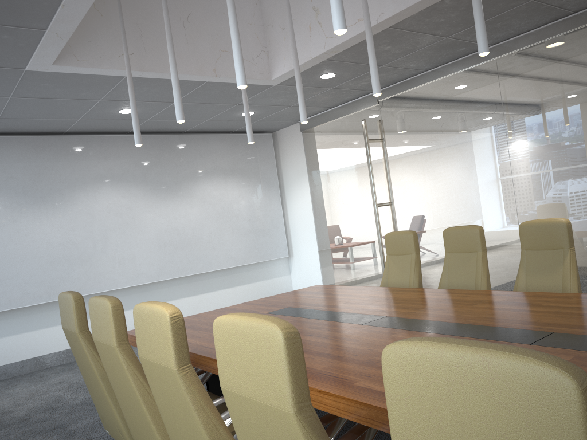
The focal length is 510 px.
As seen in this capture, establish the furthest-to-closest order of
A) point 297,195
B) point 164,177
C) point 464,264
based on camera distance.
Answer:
1. point 297,195
2. point 164,177
3. point 464,264

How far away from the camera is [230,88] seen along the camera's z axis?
21.8 ft

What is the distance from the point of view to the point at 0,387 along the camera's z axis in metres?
6.78

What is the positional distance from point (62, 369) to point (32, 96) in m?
3.90

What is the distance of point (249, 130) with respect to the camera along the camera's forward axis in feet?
19.1

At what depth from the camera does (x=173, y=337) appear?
209cm

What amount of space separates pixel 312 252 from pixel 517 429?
886cm

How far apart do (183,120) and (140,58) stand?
1679 millimetres

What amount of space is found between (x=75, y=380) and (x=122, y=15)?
15.0 feet

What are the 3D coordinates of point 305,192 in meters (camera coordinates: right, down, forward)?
(0.22, -0.52, 9.71)

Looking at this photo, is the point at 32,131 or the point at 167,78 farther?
the point at 32,131

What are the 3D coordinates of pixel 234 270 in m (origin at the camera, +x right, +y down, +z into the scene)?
(-1.12, 0.95, 9.59)

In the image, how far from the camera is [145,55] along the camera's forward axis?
551cm

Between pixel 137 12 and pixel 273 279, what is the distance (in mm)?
5879

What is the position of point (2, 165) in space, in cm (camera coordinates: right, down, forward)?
(-415, -77, 724)

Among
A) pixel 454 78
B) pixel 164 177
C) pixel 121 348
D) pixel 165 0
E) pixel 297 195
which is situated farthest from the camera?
pixel 297 195

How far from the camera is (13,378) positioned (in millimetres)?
7202

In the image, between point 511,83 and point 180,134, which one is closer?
point 511,83

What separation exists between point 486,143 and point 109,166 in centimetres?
567

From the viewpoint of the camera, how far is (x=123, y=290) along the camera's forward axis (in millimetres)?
8323

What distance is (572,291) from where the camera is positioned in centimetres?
407

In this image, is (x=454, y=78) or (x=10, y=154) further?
(x=10, y=154)

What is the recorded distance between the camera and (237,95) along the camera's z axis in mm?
7043
